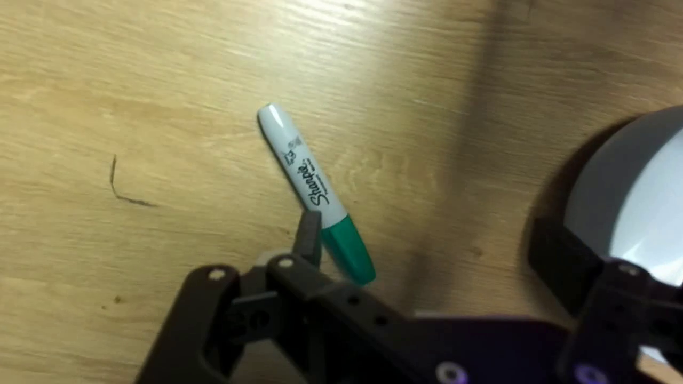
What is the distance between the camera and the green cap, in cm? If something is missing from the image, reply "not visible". 27.0
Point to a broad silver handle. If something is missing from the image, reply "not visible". not visible
